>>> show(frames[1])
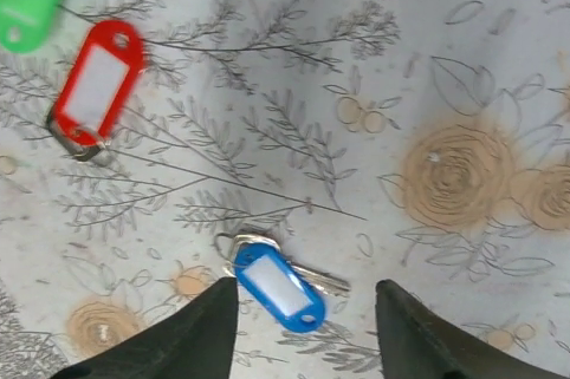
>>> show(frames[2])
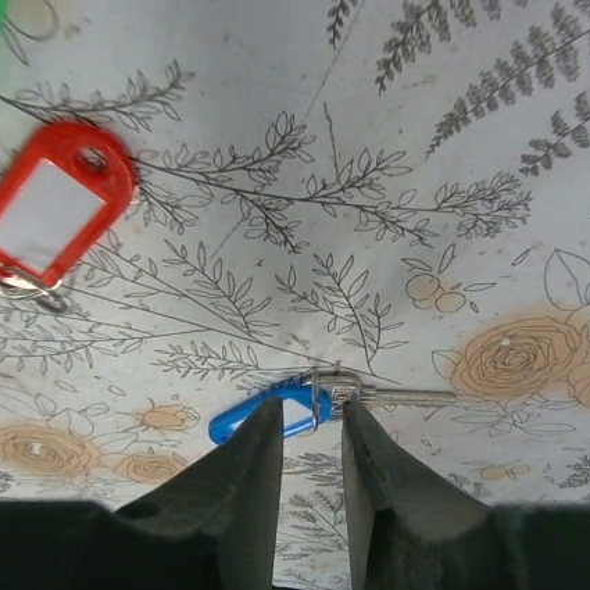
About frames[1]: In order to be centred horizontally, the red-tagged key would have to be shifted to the right.
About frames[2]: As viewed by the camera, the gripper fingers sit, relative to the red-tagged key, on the right.
